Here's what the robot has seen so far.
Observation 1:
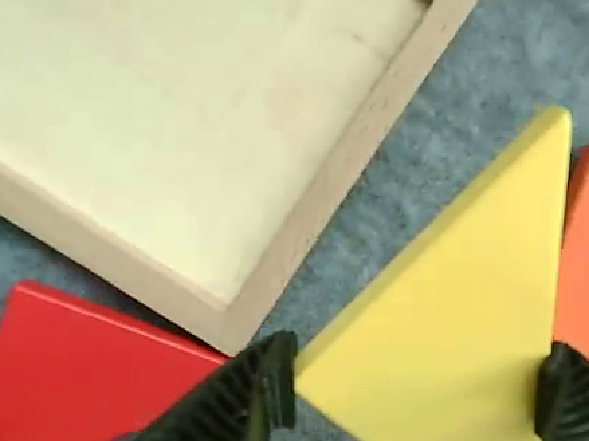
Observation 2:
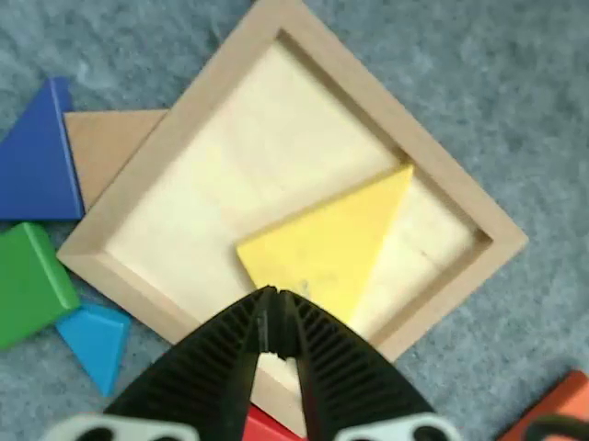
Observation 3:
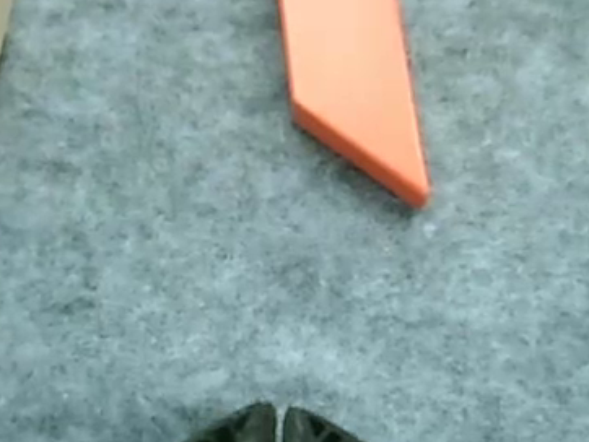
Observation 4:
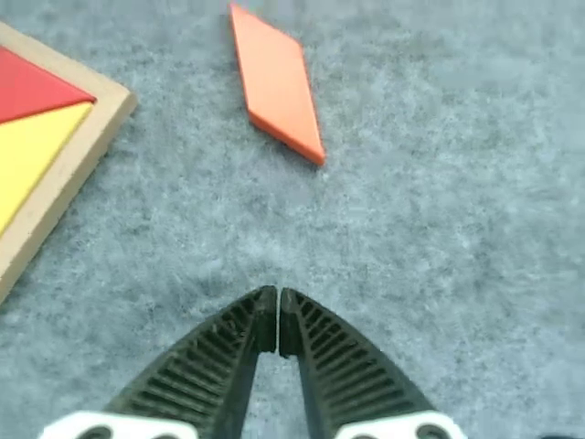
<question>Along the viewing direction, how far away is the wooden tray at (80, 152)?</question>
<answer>157 mm</answer>
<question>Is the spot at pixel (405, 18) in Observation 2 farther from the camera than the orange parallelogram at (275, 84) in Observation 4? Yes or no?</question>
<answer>No</answer>
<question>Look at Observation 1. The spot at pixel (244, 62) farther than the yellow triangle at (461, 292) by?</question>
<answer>53 mm</answer>
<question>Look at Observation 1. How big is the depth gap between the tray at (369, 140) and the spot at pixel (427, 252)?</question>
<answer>51 mm</answer>
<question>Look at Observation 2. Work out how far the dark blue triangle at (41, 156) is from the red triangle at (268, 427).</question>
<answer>133 mm</answer>
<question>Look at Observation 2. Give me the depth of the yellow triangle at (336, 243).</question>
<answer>150 mm</answer>
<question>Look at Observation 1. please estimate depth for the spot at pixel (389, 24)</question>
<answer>162 mm</answer>
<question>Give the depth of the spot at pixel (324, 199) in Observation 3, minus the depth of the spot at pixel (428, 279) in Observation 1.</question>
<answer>46 mm</answer>
